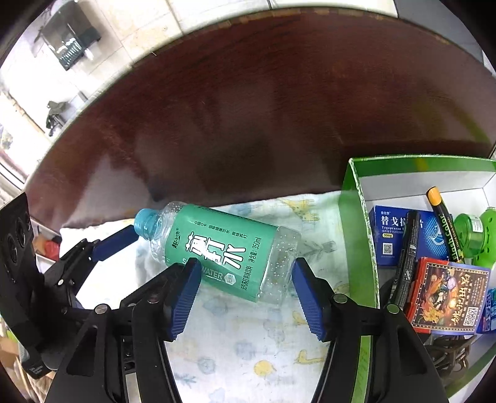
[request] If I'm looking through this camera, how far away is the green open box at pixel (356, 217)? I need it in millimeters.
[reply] roughly 113 millimeters
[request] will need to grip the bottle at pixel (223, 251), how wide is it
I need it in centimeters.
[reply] roughly 4.6 centimeters
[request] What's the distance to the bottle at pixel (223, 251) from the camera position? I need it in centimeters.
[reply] roughly 11.3 centimeters
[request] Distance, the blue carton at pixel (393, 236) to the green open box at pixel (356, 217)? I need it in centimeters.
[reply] roughly 5.5 centimeters
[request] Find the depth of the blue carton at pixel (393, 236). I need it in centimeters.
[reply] roughly 12.6 centimeters
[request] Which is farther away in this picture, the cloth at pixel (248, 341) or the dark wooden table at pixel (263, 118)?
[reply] the cloth
